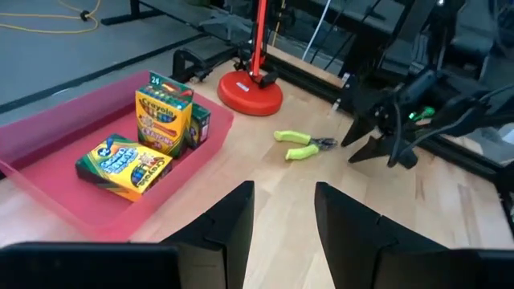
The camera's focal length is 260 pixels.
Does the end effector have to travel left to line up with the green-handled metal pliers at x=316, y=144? No
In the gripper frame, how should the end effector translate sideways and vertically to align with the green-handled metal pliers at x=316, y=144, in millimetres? 102 millimetres to the right, then 116 millimetres down
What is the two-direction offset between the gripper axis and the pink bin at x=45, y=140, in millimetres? 298 millimetres to the left, then 54 millimetres down
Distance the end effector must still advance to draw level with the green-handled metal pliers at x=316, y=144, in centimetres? Roughly 39.0 centimetres
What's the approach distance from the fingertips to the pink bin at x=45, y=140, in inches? Roughly 9.0 inches
